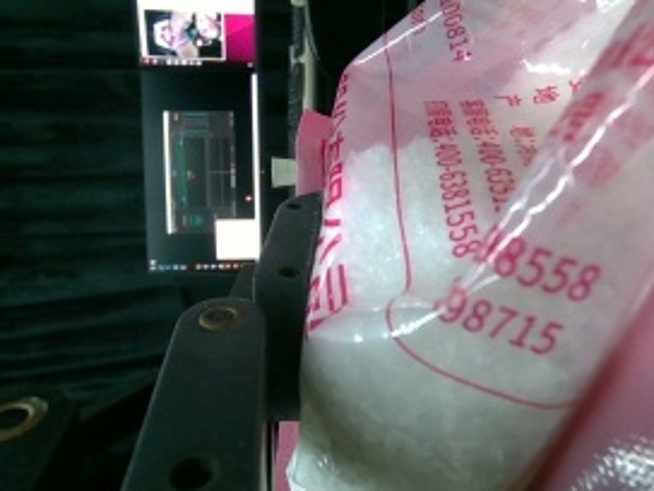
front-most of pixel (210, 205), pixel (140, 323): Pixel (210, 205).
range to pixel (73, 213): 8 ft.
3D dist pixel (205, 61) to pixel (534, 249): 7 ft.
lens-to-pixel (205, 61) distance: 7 ft.
pixel (51, 145) depth from viewpoint: 7 ft.
which farther pixel (534, 249) vs pixel (181, 51): Pixel (181, 51).
Euclidean pixel (181, 51)–pixel (73, 213): 3 ft.
pixel (140, 323) ↔ pixel (51, 145) distance: 3 ft.
